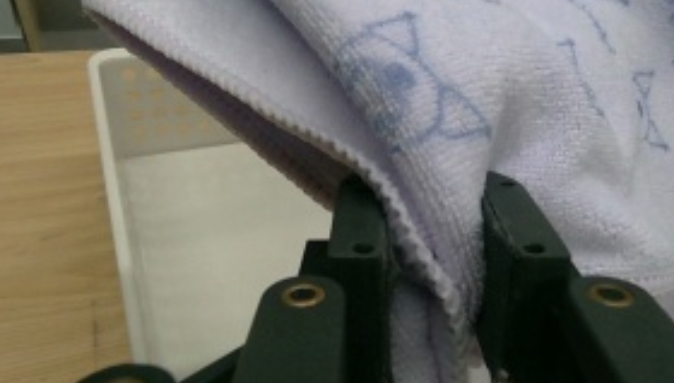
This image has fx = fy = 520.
(1) Estimate depth: the spot at pixel (37, 323).
Solution: 11.4 inches.
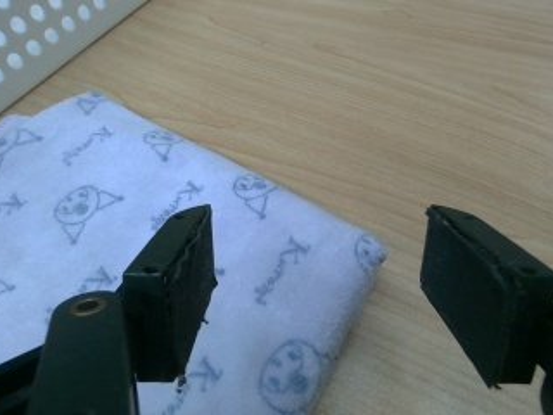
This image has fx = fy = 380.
(2) Estimate depth: the spot at pixel (351, 236).
Solution: 5.4 inches.
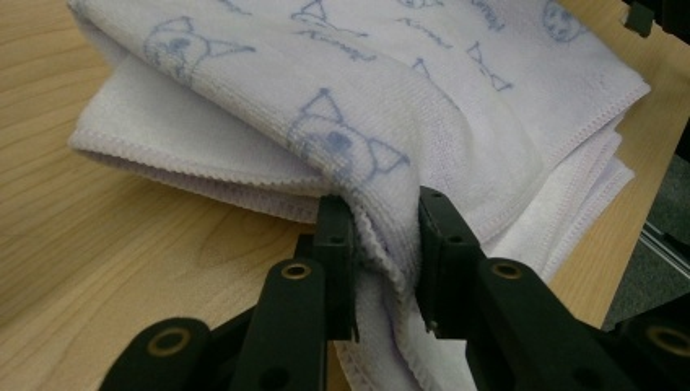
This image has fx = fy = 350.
(3) Estimate depth: the spot at pixel (337, 235).
Solution: 3.0 inches.
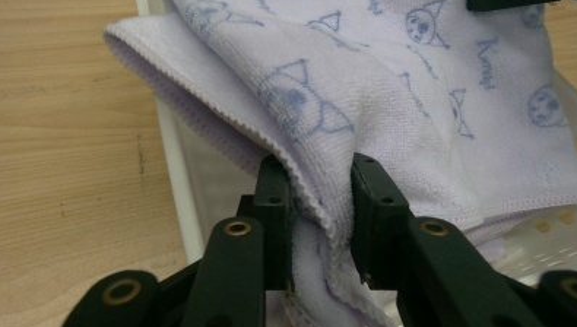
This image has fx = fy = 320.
(4) Estimate depth: the spot at pixel (511, 6).
Solution: 6.0 inches.
